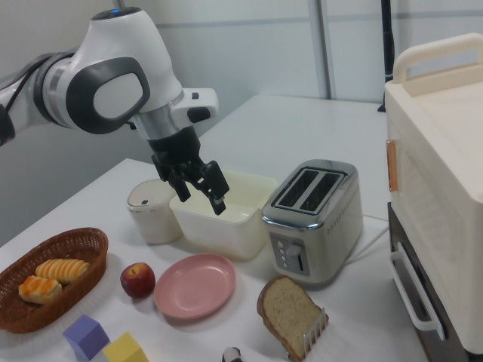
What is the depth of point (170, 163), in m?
0.709
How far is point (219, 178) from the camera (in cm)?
72.0
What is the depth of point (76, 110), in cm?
56.2
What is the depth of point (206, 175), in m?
0.704
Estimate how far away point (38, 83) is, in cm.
60.7
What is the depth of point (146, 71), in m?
0.615
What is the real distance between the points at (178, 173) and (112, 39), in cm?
25.4
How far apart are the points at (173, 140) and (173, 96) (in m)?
0.066
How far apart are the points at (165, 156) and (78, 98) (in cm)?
18.0
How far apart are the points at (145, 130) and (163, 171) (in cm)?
14.1
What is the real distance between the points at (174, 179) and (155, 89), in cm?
19.2
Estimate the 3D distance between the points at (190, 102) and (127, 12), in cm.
14.6
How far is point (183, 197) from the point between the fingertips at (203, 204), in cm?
4.5
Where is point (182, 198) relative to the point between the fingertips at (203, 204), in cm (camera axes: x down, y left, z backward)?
-1.0, 4.0, -1.9
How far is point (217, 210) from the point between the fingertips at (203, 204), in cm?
5.1
